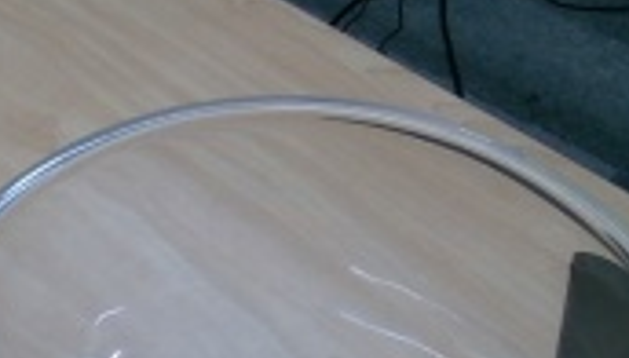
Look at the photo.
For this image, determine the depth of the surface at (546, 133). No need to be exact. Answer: 1.5 m
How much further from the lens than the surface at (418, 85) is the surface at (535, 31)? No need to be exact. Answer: 1.3 m
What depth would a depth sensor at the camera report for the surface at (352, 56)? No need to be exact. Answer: 0.5 m
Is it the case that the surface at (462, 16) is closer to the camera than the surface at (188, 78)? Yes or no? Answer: no
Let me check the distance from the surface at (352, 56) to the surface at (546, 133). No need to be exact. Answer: 1.1 m
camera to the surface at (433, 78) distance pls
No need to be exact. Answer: 1.6 m
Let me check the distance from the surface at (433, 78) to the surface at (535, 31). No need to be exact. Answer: 0.3 m
